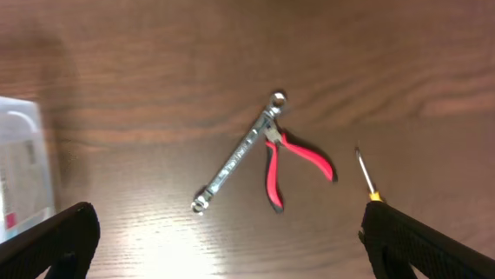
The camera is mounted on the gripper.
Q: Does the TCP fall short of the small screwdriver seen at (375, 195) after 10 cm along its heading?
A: yes
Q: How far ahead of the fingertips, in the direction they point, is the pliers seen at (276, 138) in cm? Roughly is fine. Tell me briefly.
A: 20 cm more.
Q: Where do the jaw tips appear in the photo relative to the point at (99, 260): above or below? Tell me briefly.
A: The jaw tips appear above the point at (99, 260) in the photo.
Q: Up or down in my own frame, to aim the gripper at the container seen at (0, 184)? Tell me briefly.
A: Move the gripper down.
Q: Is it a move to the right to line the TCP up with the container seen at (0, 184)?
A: no
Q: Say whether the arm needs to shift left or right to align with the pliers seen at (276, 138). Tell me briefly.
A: Looks like right.
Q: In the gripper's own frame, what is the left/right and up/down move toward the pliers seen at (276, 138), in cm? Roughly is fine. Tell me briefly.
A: Shift 6 cm right and 8 cm down.
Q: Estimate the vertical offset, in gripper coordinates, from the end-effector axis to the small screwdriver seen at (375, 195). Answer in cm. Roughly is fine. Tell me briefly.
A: You'd move 14 cm down.
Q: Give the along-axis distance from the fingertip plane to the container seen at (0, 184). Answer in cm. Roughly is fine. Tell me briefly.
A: 13 cm forward.
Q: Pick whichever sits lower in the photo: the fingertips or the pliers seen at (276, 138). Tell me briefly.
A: The fingertips are lower in the photo.
